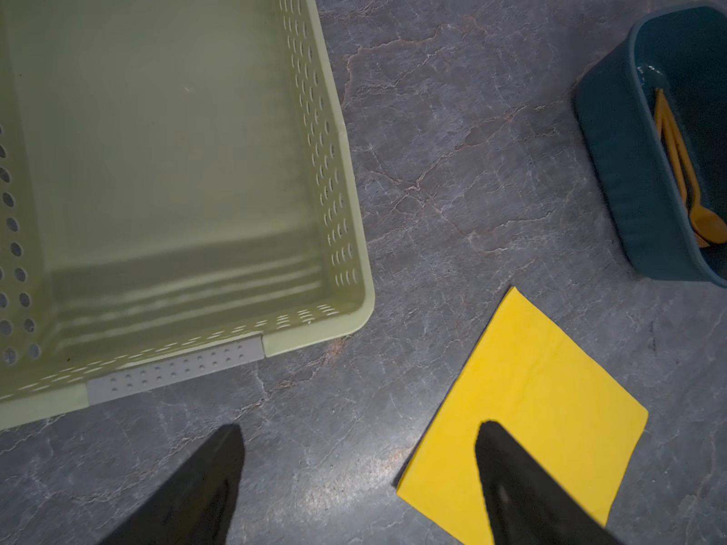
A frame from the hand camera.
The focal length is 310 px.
Calculate the distance from the spot at (95,522) to the spot at (326,442). [mm]
Answer:
160 millimeters
Calculate the distance from the spot at (414,478) to the spot at (306,272). [mm]
Answer:
184 millimeters
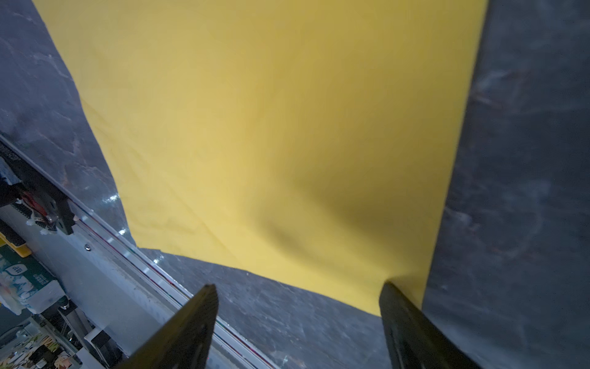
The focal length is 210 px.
Calculate the distance from the spot at (80,20) to the spot at (70,114). [mm]
Answer:
85 millimeters
Calculate the distance from the spot at (295,203) to the spot at (363,285). [mm]
Answer:
50 millimeters
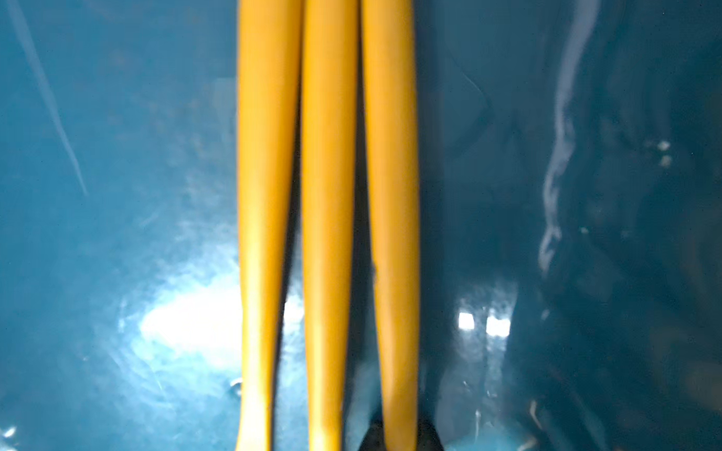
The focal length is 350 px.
Calculate the distance from the spot at (359,138) to the spot at (33,294). [mm]
Answer:
76 millimeters
Calculate the distance from the spot at (146,346) to the spot at (174,343). [mm]
Answer:
7 millimeters
